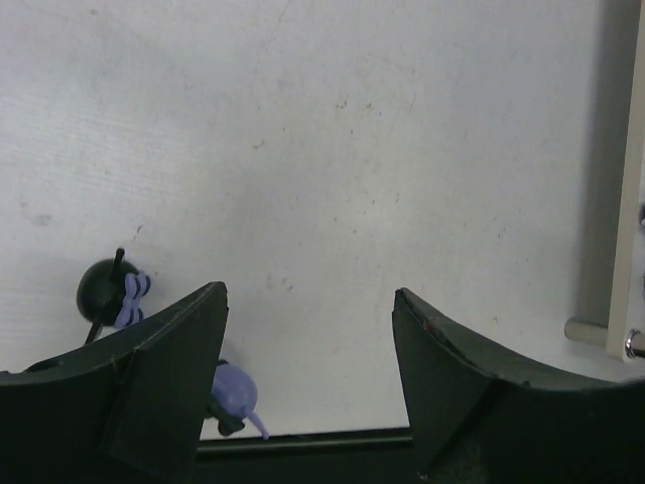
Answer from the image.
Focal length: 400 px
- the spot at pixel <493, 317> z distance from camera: 40.4cm
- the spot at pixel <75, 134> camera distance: 23.8cm
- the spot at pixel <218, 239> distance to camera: 27.9cm
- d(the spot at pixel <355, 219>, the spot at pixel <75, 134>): 20.4cm
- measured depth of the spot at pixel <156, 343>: 8.7cm
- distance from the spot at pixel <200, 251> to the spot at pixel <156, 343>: 19.3cm
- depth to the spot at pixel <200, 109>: 27.0cm
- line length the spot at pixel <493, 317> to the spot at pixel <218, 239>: 29.0cm
